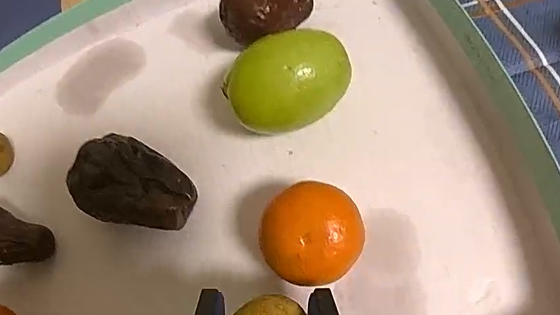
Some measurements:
A gripper closing on the round green fruit at (294, 75) needs an opening of about 4.8 cm.
Looking through the camera, the tray at (473, 284) is about 13.5 cm away.
Relative to the camera, the round green fruit at (294, 75) sits at a depth of 14.0 cm.
